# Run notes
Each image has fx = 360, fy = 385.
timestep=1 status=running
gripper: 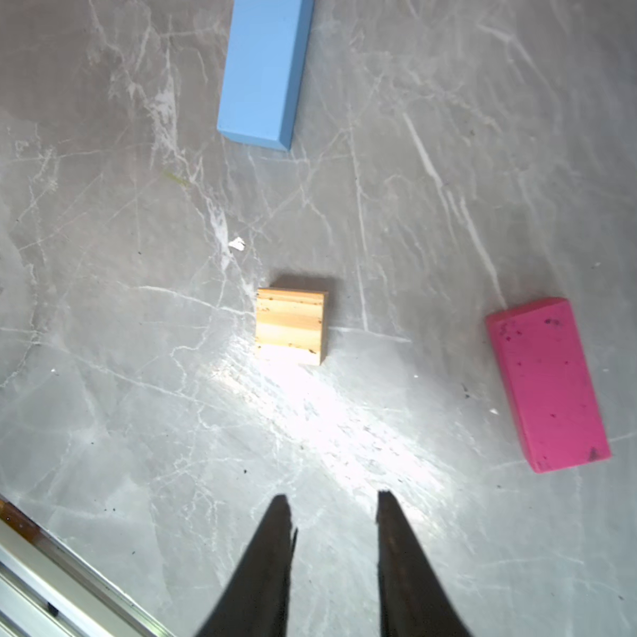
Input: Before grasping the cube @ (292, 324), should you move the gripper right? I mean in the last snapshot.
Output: No
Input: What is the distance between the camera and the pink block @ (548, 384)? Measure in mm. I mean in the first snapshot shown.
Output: 137 mm
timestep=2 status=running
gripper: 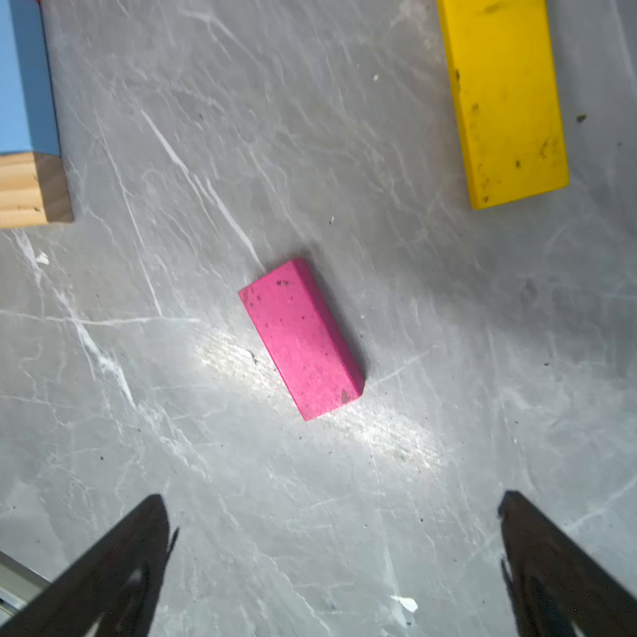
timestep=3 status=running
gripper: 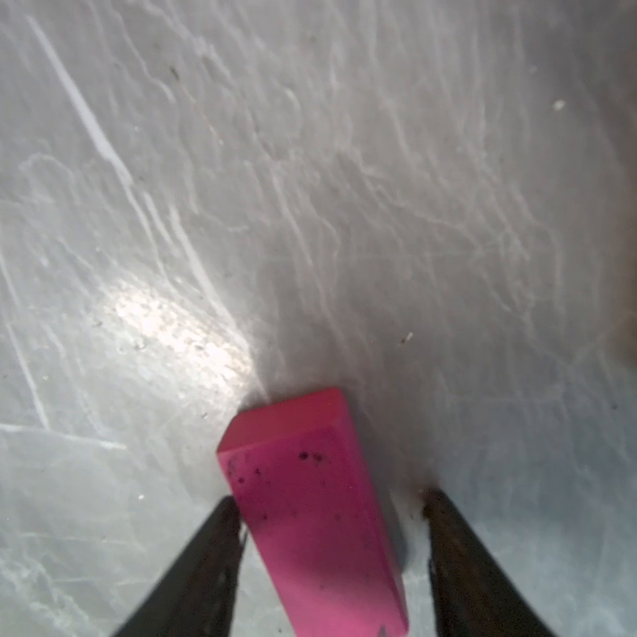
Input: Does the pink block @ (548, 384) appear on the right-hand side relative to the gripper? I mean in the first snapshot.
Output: Yes
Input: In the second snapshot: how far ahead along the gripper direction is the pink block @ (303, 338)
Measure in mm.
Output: 65 mm
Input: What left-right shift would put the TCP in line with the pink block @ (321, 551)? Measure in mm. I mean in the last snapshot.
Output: Left by 4 mm
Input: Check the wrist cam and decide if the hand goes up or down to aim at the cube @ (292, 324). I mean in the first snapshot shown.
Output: Up
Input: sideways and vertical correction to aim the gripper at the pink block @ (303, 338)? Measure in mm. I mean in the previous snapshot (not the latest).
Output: Left by 14 mm and up by 12 mm
